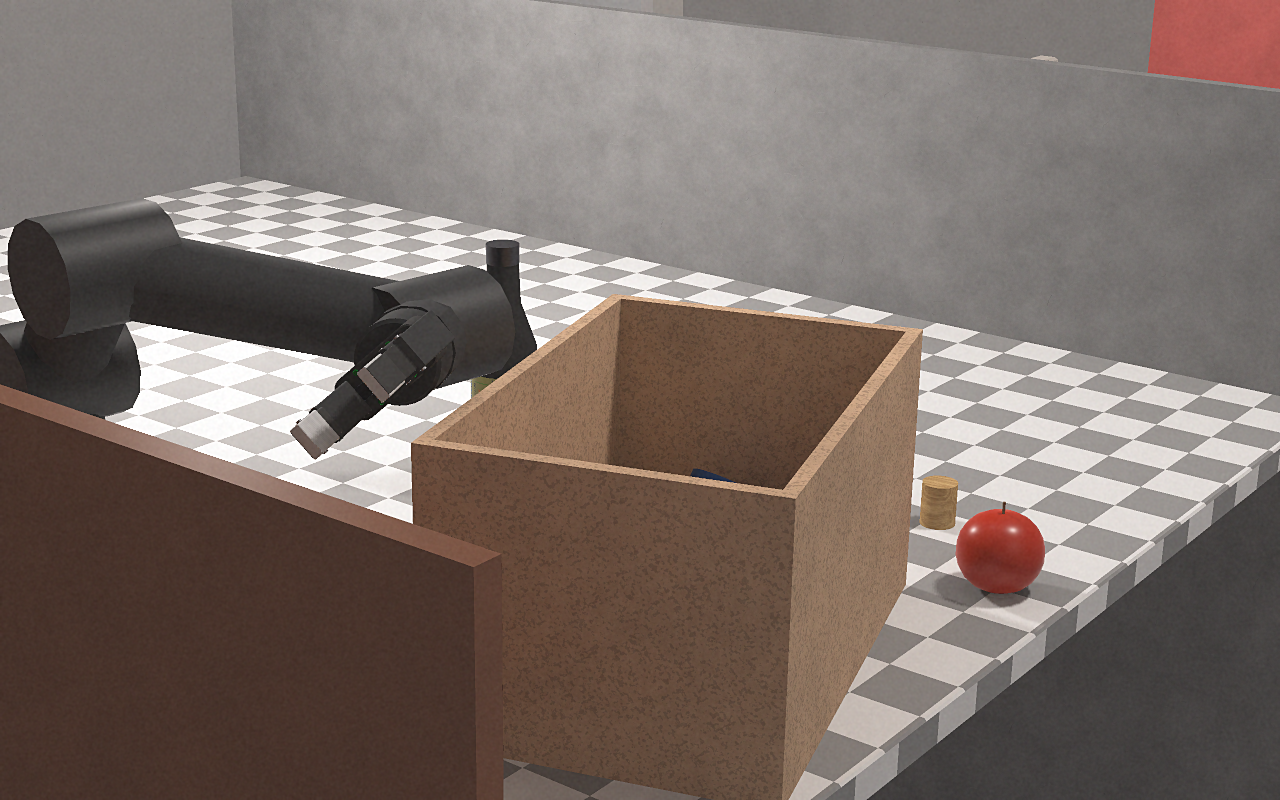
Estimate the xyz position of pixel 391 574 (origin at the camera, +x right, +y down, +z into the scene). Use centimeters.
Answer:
(-12.1, 8.5, 94.3)

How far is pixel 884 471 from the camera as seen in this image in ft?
4.735

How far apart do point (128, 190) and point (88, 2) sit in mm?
455

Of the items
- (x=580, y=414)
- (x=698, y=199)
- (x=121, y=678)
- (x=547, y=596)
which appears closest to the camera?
(x=121, y=678)

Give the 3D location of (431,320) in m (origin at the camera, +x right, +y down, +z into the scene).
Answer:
(-0.151, -0.058, 1.400)

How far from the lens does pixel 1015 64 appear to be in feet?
7.060

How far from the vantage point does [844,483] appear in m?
1.313

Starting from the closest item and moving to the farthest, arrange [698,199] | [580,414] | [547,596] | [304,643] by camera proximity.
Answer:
[304,643] < [547,596] < [580,414] < [698,199]

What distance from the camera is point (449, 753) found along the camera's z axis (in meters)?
0.951

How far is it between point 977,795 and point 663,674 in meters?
1.295

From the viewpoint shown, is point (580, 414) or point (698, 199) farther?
point (698, 199)

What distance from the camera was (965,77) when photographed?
2193 millimetres

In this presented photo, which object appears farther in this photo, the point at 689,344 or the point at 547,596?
the point at 689,344

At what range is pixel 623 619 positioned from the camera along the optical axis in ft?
4.101

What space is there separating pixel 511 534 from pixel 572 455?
10.71 inches

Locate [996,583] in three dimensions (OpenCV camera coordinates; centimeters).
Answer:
(28.6, 14.7, 155.3)

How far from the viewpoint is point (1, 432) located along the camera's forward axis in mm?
1119

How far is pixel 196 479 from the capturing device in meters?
1.018

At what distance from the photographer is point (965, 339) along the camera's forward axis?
2.238 meters

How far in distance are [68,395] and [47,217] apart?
0.160m

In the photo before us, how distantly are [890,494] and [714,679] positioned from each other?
0.975 feet

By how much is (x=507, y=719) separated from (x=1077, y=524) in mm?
642

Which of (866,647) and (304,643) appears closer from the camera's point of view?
(304,643)
